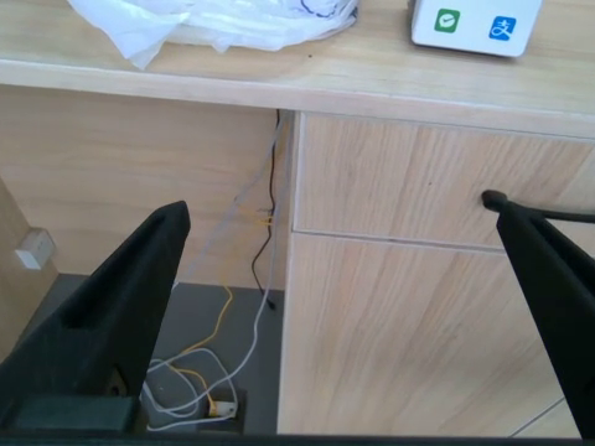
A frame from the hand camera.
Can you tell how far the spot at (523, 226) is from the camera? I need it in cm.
~11.9 centimeters
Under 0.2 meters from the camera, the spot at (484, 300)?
no
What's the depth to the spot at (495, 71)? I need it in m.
~0.331 meters
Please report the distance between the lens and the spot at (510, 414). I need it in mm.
~671 millimeters
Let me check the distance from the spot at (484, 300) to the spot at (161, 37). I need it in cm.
~40.2 centimeters
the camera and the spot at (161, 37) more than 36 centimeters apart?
no
